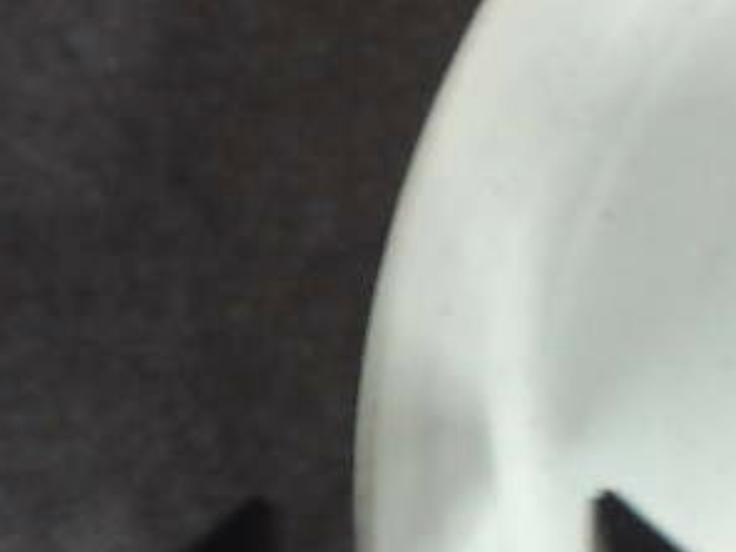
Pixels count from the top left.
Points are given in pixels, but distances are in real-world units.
Q1. how far away is the spot at (508, 73) from the spot at (207, 244)
A1. 1.7 inches

Q2. From where this photo was taken, how far away is the spot at (60, 491)?
A2. 5.4 inches

Q3. Camera-to-spot at (508, 73) range?
A3. 4.5 inches

